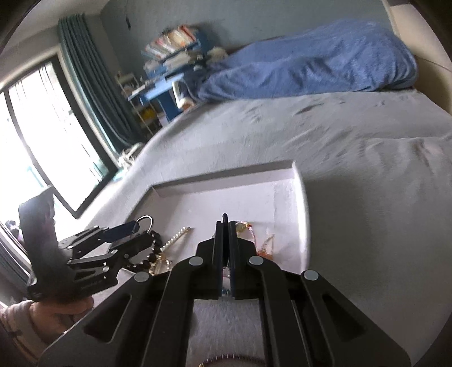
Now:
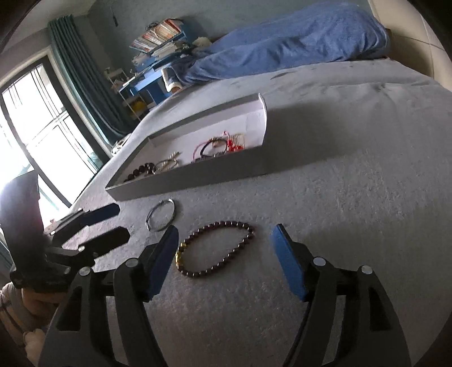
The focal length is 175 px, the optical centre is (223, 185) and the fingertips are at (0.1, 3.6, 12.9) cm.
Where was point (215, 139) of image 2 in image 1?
[238, 225]
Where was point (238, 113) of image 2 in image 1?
[263, 180]
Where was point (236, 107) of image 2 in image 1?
[262, 173]
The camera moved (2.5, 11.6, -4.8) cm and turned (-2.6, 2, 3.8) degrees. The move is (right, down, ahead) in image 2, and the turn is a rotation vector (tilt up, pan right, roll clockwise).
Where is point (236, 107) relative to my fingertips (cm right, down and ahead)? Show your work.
Match in image 1: (262, 173)
Lens distortion: too large to triangulate
Estimated depth ≈ 31.4 cm
Right of the camera ≈ 2.4 cm
Down from the camera ≈ -15.0 cm
Offset = (right, down, depth) − fingertips = (2.4, -15.0, 31.4) − (0.1, 3.6, 12.9) = (2.3, -18.6, 18.5) cm
Is that point where the fingertips would close? no
